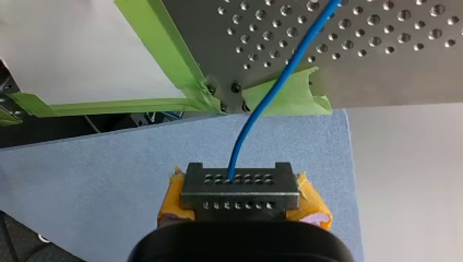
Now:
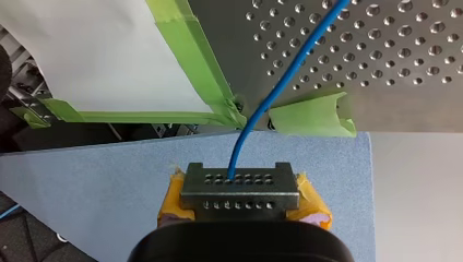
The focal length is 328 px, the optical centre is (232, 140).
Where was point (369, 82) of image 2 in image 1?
[340, 54]
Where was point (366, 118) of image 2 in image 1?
[340, 94]
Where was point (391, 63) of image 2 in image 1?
[361, 32]
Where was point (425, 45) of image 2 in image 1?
[394, 10]
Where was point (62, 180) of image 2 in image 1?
[37, 178]
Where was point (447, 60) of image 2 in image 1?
[417, 25]
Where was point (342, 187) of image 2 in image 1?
[322, 168]
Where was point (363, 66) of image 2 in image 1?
[332, 36]
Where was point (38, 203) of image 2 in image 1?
[15, 203]
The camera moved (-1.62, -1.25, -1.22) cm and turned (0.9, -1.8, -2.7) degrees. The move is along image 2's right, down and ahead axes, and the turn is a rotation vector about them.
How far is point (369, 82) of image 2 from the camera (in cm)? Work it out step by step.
Match in image 1: (340, 54)
Lens distortion: small
Corrected for the turn = (340, 54) rotated by (-0.9, 1.8, 2.7) degrees = (355, 64)
Disparity in y = 64 − 82 = -18 px
Pixels from centre = 64 − 140 = -76 px
Depth = (focal length × move down − pixels from centre × move ahead) ÷ disparity = (328 × (-1.25) − (-76) × (-1.22)) ÷ (-18) = (-410 − 92.72) ÷ (-18) = -502.72 ÷ (-18) = 27.9 cm
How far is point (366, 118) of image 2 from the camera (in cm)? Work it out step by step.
Match in image 1: (340, 94)
Lens distortion: small
Corrected for the turn = (340, 94) rotated by (-0.9, 1.8, 2.7) degrees = (353, 104)
Disparity in y = 104 − 118 = -14 px
Pixels from centre = 104 − 140 = -36 px
Depth = (focal length × move down − pixels from centre × move ahead) ÷ disparity = (328 × (-1.25) − (-36) × (-1.22)) ÷ (-14) = (-410 − 43.92) ÷ (-14) = -453.92 ÷ (-14) = 32.4 cm
